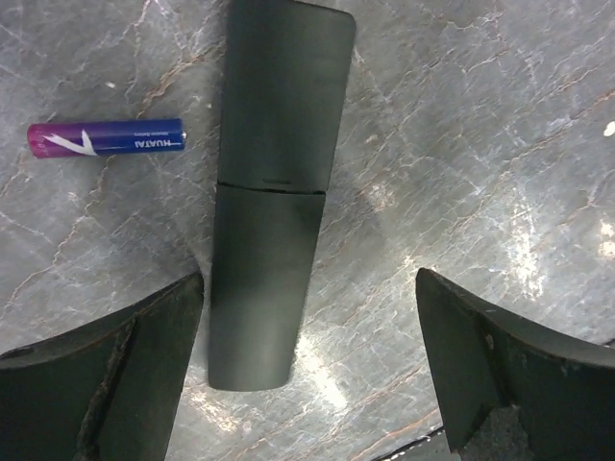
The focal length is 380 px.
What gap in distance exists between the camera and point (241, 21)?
0.109 metres

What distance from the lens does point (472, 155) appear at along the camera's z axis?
0.154 meters

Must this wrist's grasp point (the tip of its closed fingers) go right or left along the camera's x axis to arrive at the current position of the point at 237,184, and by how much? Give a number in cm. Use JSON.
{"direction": "left", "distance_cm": 2.3}

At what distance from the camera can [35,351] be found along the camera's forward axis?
2.92 inches

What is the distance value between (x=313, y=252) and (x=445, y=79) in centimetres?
8.1

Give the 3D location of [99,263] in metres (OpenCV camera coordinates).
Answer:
(-0.079, 0.012, 0.138)

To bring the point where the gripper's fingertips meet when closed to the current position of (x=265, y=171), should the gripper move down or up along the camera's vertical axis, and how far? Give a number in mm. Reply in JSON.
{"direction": "up", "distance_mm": 39}

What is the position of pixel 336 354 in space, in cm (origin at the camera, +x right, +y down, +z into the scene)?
(1.2, 6.2, 18.8)

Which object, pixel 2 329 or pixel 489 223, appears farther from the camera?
pixel 489 223

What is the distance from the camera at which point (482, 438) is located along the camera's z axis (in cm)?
9.0

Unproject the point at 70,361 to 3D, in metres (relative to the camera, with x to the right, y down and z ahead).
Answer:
(-0.045, 0.024, 0.070)

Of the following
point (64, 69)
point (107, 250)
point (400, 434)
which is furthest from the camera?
point (400, 434)

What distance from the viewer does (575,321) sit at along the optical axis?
8.74 inches

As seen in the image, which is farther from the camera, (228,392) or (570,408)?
(228,392)

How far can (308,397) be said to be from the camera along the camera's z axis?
198 millimetres

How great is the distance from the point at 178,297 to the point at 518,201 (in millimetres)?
150

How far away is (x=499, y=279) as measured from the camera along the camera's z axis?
0.190 meters

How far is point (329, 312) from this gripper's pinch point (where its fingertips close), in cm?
3.3

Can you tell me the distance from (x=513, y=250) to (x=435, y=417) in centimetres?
12.0

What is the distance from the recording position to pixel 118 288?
0.145 m

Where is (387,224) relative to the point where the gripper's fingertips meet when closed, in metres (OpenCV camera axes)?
(0.034, -0.022, 0.010)

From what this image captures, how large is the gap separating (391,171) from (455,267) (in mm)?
63

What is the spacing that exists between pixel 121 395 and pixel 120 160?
7.4 cm

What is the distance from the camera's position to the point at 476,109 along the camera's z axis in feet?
0.475

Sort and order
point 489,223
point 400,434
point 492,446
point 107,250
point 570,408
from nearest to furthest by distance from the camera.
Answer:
point 570,408
point 492,446
point 107,250
point 489,223
point 400,434

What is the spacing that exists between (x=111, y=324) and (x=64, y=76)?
0.075 metres

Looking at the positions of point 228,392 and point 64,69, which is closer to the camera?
point 64,69
